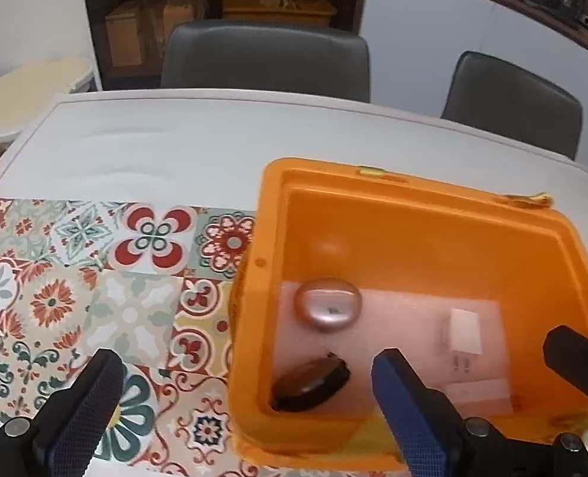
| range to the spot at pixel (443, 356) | 32 centimetres |
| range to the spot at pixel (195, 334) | 32 centimetres |
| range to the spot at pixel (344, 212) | 28 centimetres |
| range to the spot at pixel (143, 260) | 36 centimetres |
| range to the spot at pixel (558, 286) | 27 centimetres |
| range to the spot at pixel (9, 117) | 94 centimetres |
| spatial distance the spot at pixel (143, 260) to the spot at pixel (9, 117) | 110 centimetres |
